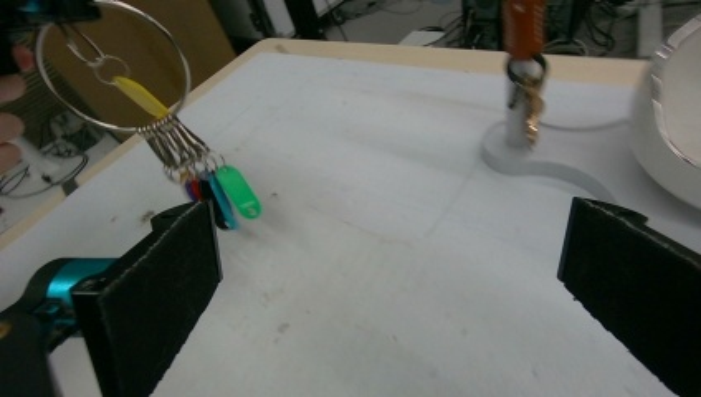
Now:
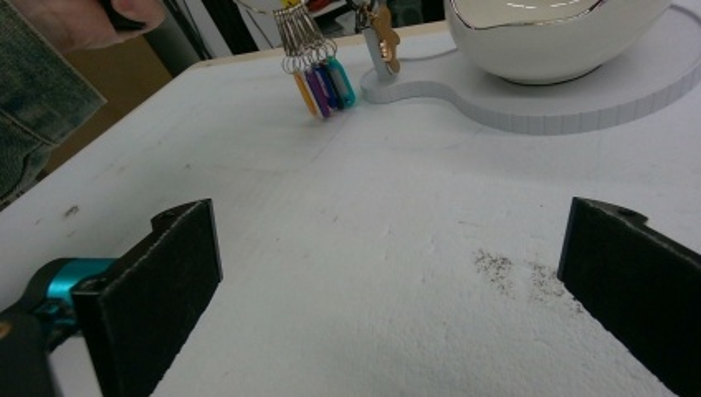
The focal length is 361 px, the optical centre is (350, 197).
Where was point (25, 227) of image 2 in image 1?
[100, 223]
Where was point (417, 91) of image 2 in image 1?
[554, 172]
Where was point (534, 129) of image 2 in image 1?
out of view
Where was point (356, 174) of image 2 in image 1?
[483, 272]
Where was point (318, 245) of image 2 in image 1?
[446, 363]
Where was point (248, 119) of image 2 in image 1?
[341, 148]
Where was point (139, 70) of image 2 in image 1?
[188, 16]
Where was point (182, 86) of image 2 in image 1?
[255, 74]
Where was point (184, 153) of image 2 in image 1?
[268, 173]
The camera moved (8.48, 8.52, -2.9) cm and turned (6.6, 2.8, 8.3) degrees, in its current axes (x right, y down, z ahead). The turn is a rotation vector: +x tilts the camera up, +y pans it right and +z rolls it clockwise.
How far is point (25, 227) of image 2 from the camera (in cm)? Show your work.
In image 1: (100, 223)
Lens distortion: small
Corrected for the turn = (100, 223) rotated by (-6.6, -2.8, -8.3) degrees = (77, 306)
Disparity in y = 306 - 227 = 79 px
Pixels from centre = 306 - 197 = 109 px
Depth = (focal length * move down - pixels from centre * move ahead) / disparity = (361 * 8.52 - 109 * (-2.9)) / 79 = (3075.72 - (-316.1)) / 79 = 3391.82 / 79 = 42.9 cm
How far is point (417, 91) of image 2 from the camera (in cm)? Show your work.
In image 1: (554, 172)
Lens distortion: small
Corrected for the turn = (554, 172) rotated by (-6.6, -2.8, -8.3) degrees = (528, 187)
Disparity in x = 528 - 417 = 111 px
Pixels from centre = 528 - 350 = 178 px
Depth = (focal length * move right - pixels from centre * move ahead) / disparity = (361 * 8.48 - 178 * (-2.9)) / 111 = (3061.28 - (-516.2)) / 111 = 3577.48 / 111 = 32.2 cm
